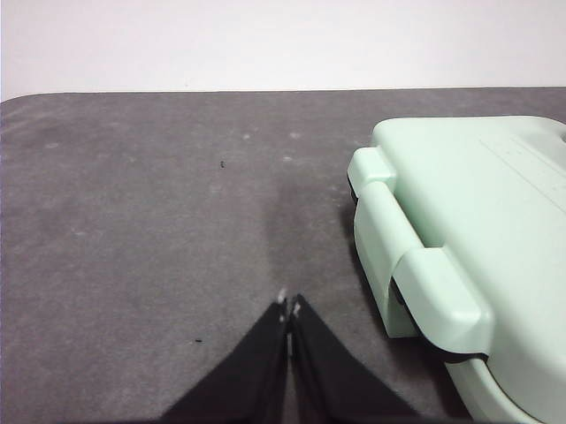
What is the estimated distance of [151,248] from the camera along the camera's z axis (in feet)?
1.061

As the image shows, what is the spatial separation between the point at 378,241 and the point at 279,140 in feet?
0.981

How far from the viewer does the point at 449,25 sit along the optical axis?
0.656m

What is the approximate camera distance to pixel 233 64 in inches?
25.79

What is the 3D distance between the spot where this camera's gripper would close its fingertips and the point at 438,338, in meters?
0.088

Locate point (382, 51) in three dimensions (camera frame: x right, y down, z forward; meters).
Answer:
(0.154, -0.268, 0.669)

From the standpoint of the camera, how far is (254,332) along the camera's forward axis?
96 millimetres

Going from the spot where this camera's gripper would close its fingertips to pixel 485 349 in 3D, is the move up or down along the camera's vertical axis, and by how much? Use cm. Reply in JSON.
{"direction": "down", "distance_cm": 2.9}

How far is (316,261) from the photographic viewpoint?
0.315 metres

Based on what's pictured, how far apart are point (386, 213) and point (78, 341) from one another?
0.205 meters

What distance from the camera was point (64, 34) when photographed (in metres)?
0.607

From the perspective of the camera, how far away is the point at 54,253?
31.6 centimetres

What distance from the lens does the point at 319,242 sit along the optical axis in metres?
0.335

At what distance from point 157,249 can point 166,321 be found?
0.077 m

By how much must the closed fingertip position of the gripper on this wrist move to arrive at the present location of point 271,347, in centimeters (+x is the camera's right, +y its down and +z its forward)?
(-0.5, 0.0, -3.5)

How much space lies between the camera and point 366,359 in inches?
9.45

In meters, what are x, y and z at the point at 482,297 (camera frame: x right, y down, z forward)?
(0.083, 0.037, 0.174)

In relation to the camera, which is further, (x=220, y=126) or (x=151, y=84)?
(x=151, y=84)

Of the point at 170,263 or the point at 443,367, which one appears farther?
the point at 170,263

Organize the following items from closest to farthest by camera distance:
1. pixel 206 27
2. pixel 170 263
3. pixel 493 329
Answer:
pixel 493 329 < pixel 170 263 < pixel 206 27

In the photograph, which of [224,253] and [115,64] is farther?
[115,64]

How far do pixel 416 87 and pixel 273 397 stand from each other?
70.7 cm

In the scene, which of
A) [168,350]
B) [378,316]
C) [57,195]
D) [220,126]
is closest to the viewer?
[168,350]

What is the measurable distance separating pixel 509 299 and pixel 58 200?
14.92 inches

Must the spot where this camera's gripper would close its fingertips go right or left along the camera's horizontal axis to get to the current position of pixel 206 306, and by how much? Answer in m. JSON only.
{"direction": "left", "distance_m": 0.058}

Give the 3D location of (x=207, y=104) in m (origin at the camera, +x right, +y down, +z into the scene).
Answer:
(-0.126, -0.166, 0.619)

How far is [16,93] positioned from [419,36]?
2.161 ft
